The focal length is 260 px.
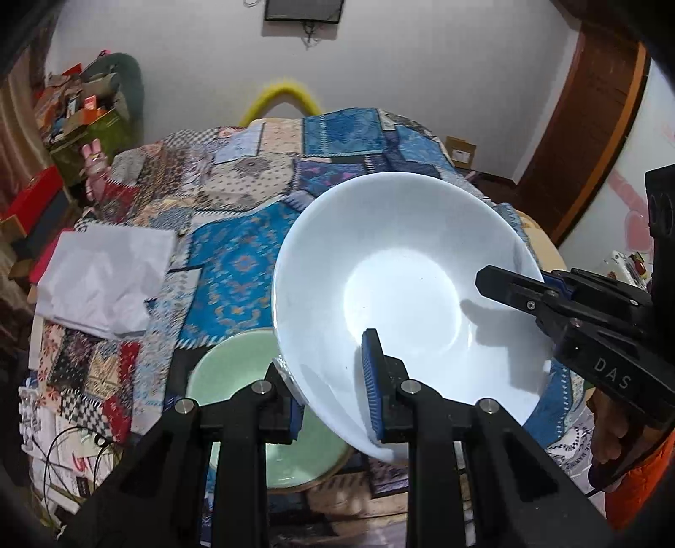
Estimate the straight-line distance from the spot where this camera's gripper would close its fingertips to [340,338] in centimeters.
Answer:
0.5

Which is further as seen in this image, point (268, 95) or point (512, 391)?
point (268, 95)

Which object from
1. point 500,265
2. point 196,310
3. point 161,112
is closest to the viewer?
point 500,265

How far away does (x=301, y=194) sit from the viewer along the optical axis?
451 millimetres

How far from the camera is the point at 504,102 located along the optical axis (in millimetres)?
1364

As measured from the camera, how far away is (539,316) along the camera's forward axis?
96 millimetres

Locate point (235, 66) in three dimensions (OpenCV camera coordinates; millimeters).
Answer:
(-578, -1150, 1021)

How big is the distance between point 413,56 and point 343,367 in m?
1.75

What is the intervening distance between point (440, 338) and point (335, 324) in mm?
66

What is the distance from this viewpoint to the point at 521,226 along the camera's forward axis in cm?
46.2

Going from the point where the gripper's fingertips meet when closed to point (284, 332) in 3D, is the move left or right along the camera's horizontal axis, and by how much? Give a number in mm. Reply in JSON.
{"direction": "left", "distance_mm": 19}

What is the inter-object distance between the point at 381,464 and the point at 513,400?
0.518 ft

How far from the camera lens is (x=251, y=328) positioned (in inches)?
11.29

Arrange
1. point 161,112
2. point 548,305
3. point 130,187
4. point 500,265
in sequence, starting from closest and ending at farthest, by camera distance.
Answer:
point 548,305 → point 500,265 → point 130,187 → point 161,112

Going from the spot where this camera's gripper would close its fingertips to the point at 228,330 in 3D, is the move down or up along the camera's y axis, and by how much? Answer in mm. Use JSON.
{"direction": "down", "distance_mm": 32}

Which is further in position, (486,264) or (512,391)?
(486,264)

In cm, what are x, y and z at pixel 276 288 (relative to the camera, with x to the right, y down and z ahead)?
(-2.2, 0.6, 9.0)

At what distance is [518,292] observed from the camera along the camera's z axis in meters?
0.11

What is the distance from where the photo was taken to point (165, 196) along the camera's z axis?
655mm

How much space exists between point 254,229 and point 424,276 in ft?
0.98

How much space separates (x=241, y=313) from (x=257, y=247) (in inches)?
4.54

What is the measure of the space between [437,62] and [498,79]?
0.54 metres

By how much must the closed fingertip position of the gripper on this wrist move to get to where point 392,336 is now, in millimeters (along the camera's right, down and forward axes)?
(30, 0, 7)

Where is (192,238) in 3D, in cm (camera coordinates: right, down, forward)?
(-25.2, -5.8, 39.3)

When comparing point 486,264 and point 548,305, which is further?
point 486,264

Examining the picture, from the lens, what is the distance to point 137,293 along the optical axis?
434 mm

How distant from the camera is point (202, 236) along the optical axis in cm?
39.4
